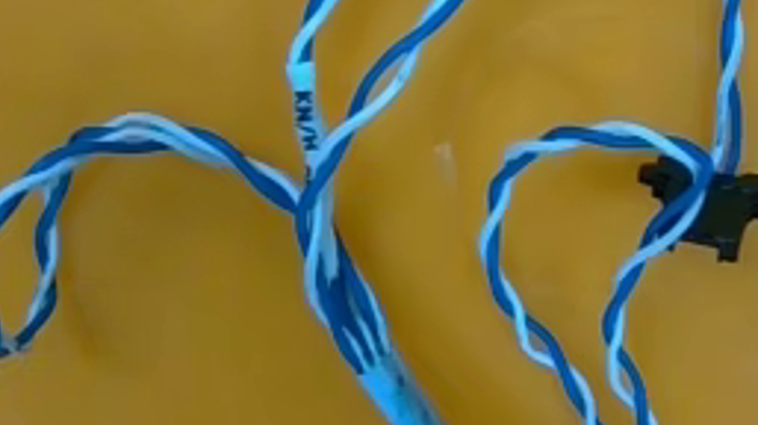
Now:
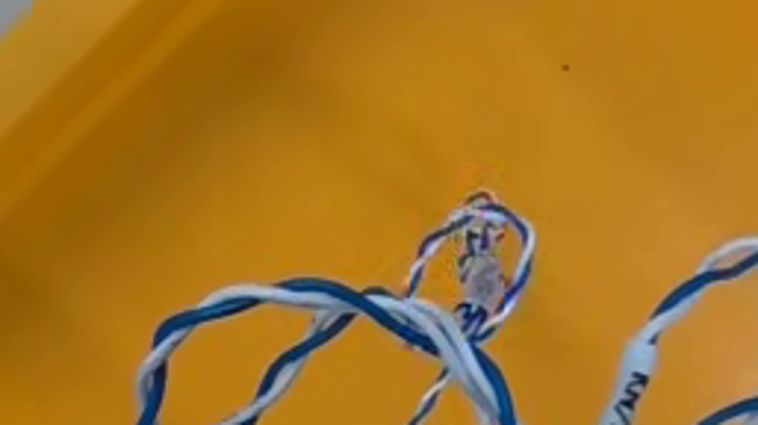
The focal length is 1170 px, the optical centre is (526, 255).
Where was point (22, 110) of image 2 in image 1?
out of view
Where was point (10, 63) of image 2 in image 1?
out of view
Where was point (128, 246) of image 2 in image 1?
out of view
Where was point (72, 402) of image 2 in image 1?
out of view
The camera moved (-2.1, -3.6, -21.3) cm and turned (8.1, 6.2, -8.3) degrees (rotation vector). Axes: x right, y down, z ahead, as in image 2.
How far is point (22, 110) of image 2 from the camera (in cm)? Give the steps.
Match in image 1: out of view, so can't triangulate
Depth by eye ≈ 24.5 cm
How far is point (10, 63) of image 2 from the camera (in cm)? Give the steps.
Match in image 1: out of view, so can't triangulate
Depth by eye ≈ 24.2 cm
